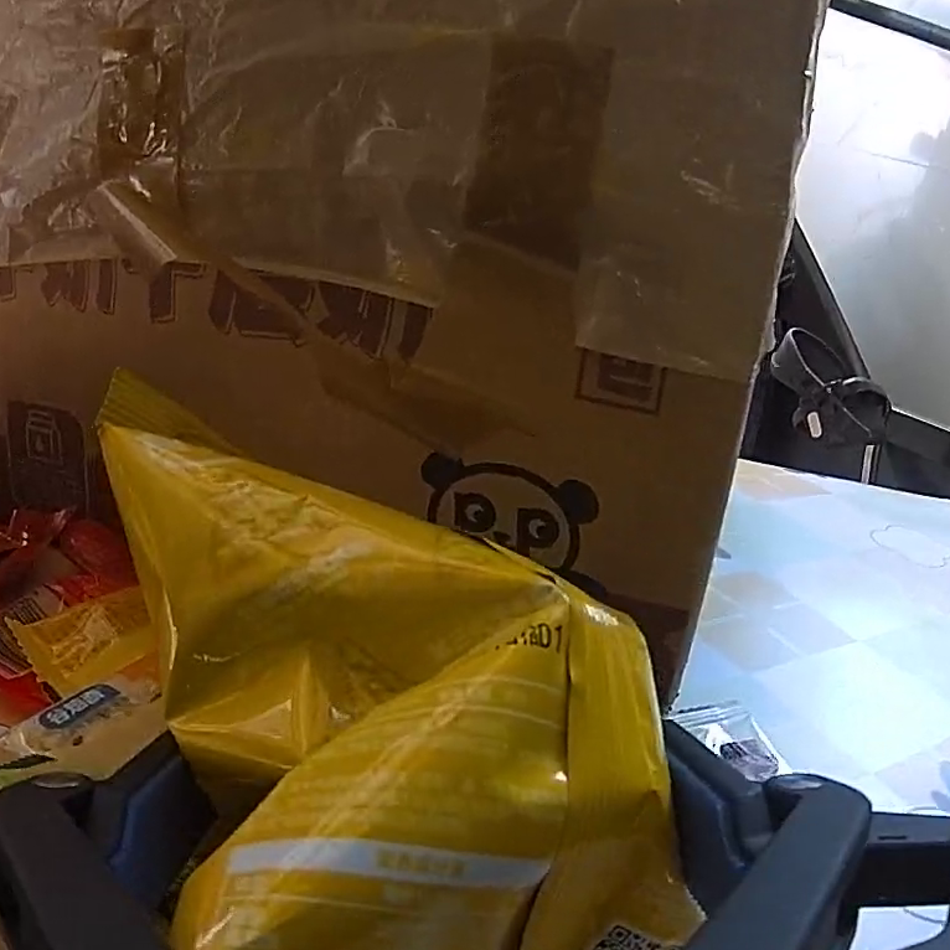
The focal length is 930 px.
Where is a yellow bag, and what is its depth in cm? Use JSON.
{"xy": [433, 731], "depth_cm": 9.7}
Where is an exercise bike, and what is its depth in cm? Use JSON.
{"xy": [819, 412], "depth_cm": 82.4}
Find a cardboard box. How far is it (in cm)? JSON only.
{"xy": [392, 137], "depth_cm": 21.0}
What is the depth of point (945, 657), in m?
0.29
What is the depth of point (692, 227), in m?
0.19
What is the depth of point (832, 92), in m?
1.27
